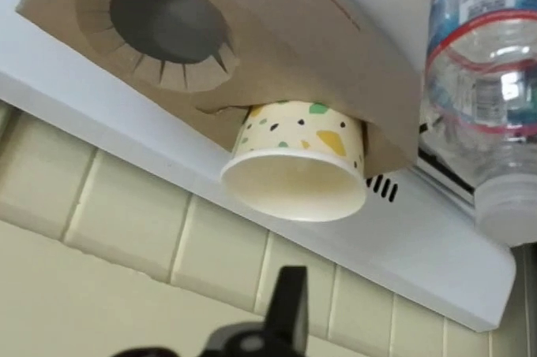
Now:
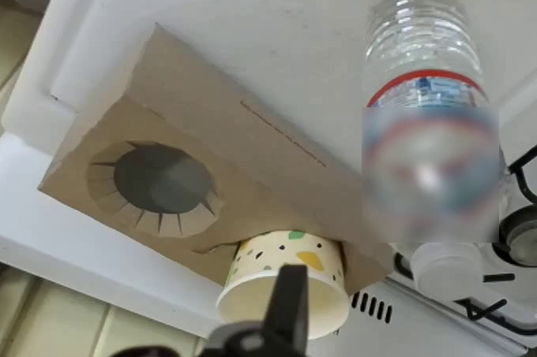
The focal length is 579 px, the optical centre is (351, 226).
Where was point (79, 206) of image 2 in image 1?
[67, 39]
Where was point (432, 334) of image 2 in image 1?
[432, 217]
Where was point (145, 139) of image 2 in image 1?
out of view
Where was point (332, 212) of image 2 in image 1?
[361, 87]
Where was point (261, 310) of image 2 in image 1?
[268, 186]
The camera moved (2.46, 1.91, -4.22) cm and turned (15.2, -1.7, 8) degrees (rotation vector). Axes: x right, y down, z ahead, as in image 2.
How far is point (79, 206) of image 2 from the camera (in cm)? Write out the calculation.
Match in image 1: (67, 39)
Lens distortion: small
Without the rotation = (67, 39) rotated by (-15.2, 1.7, -8) degrees = (87, 237)
Parallax in y = 237 - 206 = 31 px
Pixels from centre = 237 - 226 = 11 px
Depth = (focal length × move down - pixels from centre × move ahead) / parallax = (579 × 1.91 - 11 × (-4.22)) / 31 = (1105.89 - (-46.42)) / 31 = 1152.31 / 31 = 37.2 cm
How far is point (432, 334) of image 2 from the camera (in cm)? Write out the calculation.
Match in image 1: (432, 217)
Lens distortion: small
Without the rotation = (432, 217) rotated by (-15.2, 1.7, -8) degrees = (461, 360)
Parallax in x = 461 - 432 = 29 px
Pixels from centre = 461 - 351 = 110 px
Depth = (focal length × move right - pixels from centre × move ahead) / parallax = (579 × 2.46 - 110 × (-4.22)) / 29 = (1424.34 - (-464.2)) / 29 = 1888.54 / 29 = 65.1 cm
